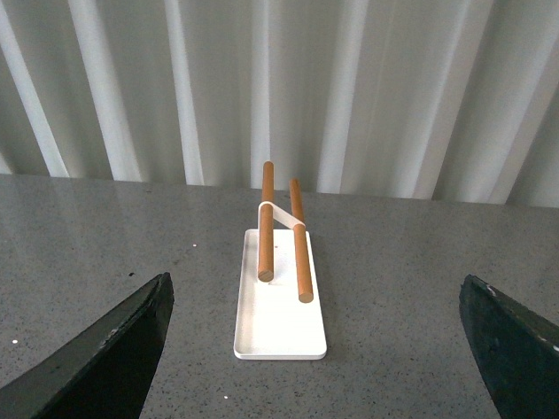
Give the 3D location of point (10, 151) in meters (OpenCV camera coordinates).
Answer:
(-0.594, -0.127, 0.775)

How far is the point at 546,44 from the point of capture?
570 mm

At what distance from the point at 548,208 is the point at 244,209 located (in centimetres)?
64.1

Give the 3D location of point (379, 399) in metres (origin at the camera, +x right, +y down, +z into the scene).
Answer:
(0.104, 0.198, 0.361)

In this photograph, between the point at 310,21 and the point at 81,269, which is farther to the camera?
the point at 310,21

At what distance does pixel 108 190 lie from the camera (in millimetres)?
730

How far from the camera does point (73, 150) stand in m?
0.76

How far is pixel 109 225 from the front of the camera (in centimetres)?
62.0

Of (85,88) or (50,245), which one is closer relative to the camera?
(50,245)

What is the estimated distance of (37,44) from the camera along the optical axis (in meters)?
0.63

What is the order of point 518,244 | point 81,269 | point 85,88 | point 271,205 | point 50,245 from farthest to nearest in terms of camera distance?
point 85,88, point 518,244, point 50,245, point 81,269, point 271,205

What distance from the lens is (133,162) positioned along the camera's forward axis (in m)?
0.74

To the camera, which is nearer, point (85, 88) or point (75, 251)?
point (75, 251)

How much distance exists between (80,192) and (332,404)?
633 mm

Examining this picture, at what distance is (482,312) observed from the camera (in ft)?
0.29

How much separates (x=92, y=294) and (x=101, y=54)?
0.41m

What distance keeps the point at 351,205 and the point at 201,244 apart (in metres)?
0.31

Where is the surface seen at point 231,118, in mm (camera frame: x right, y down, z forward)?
(-96, -183, 713)

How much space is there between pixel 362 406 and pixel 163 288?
33.8cm

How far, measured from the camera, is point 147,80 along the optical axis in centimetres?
67.9

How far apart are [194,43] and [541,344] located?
642 millimetres

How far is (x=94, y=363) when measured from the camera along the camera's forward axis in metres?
0.06

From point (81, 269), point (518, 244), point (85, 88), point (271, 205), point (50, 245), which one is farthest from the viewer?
point (85, 88)
